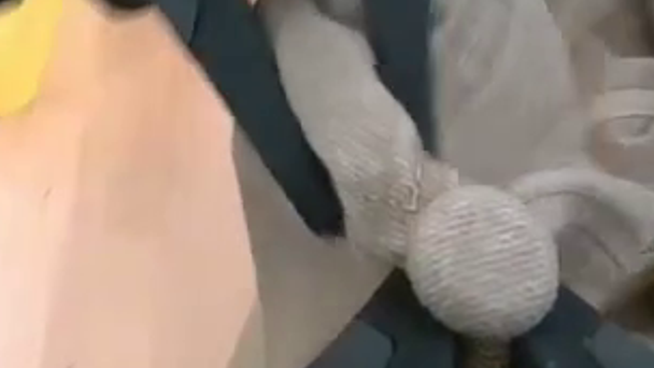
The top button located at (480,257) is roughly 2 cm across.
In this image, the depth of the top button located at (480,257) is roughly 8 cm.
